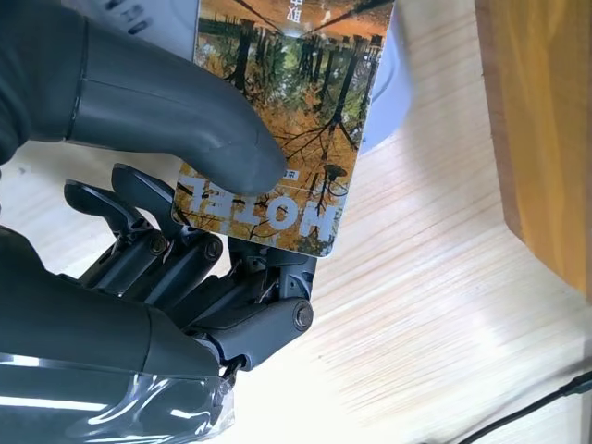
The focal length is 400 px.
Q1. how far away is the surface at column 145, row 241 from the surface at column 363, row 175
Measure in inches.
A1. About 3.8 in.

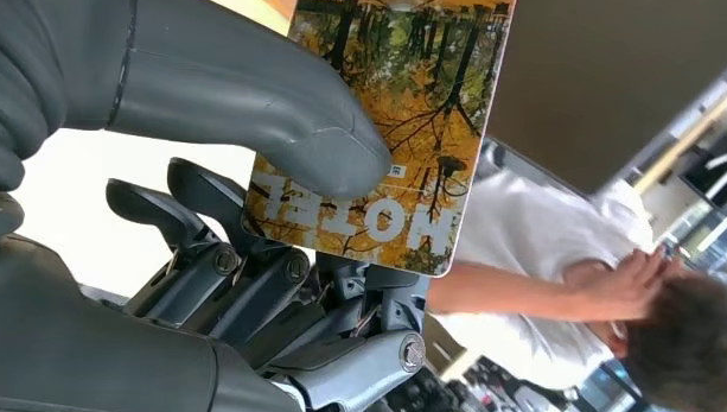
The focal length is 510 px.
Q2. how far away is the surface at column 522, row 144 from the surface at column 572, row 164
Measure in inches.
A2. About 1.4 in.

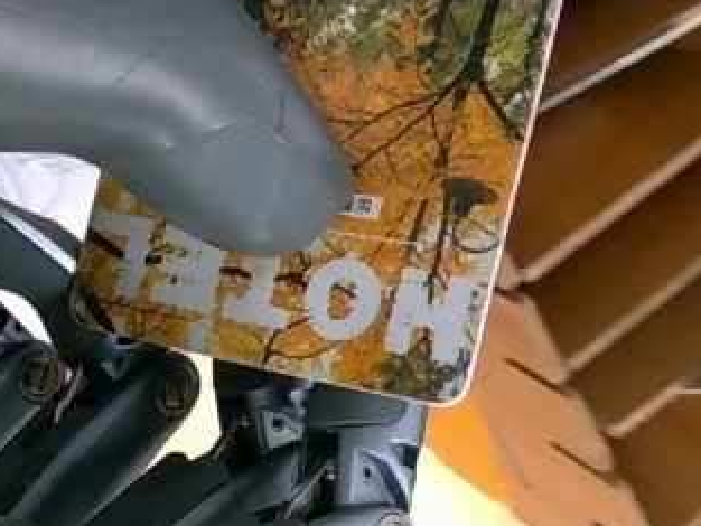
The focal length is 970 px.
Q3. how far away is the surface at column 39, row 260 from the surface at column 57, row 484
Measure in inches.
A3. About 1.4 in.

